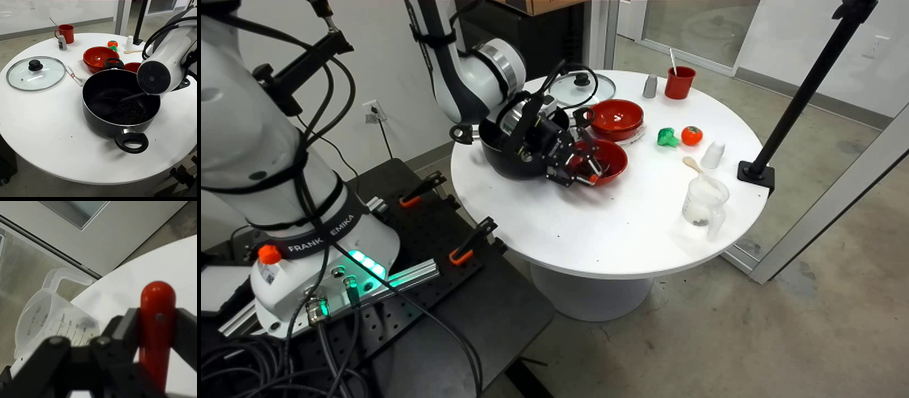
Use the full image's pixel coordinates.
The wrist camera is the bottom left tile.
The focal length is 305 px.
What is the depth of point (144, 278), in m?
0.39
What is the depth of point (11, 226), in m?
1.33
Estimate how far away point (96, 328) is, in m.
0.41
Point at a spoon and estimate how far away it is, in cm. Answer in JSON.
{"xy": [158, 297], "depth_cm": 15.0}
